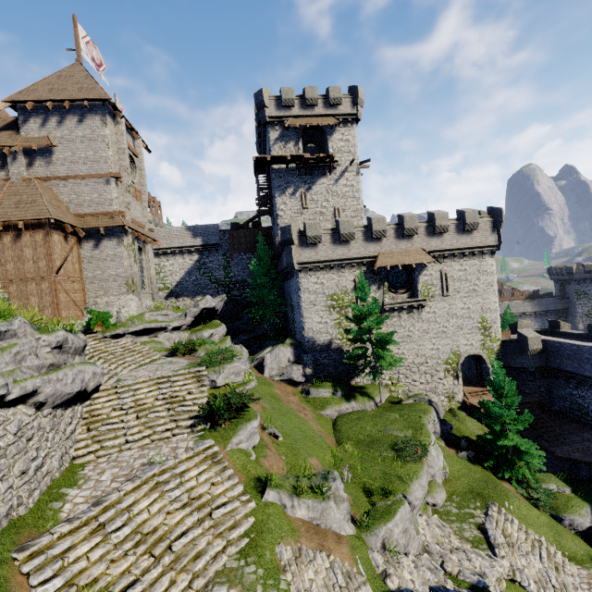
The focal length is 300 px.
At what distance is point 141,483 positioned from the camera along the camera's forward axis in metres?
9.26

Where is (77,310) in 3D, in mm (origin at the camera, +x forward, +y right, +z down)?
(20406, -15081, 988)

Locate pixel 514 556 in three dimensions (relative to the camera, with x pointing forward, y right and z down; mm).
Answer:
(14000, 10347, 12316)

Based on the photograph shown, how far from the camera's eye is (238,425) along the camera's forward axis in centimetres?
1256

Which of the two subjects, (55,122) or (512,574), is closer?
(512,574)

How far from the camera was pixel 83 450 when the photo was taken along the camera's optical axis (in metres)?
10.9

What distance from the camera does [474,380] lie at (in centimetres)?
3070

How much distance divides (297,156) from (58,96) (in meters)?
19.3

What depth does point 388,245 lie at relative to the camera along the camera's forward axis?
27.2 m

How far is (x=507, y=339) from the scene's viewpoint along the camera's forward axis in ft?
96.5

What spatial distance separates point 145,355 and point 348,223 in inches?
749

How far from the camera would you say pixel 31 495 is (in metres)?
8.31

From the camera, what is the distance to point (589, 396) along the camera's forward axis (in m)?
25.1

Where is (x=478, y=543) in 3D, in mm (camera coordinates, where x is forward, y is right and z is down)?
(14461, 8925, 12088)

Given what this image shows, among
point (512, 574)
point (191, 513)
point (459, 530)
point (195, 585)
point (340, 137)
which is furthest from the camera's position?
point (340, 137)

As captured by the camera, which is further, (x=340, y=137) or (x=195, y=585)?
(x=340, y=137)

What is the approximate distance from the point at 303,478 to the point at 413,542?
222 inches

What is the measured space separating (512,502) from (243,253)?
34.2 m

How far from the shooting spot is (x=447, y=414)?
26.5 metres

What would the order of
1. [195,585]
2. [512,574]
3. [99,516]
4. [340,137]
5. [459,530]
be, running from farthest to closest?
[340,137]
[459,530]
[512,574]
[99,516]
[195,585]

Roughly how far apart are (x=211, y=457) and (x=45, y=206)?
18701mm

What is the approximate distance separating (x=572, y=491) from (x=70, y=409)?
28802 mm

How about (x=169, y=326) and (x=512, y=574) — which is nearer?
(x=512, y=574)
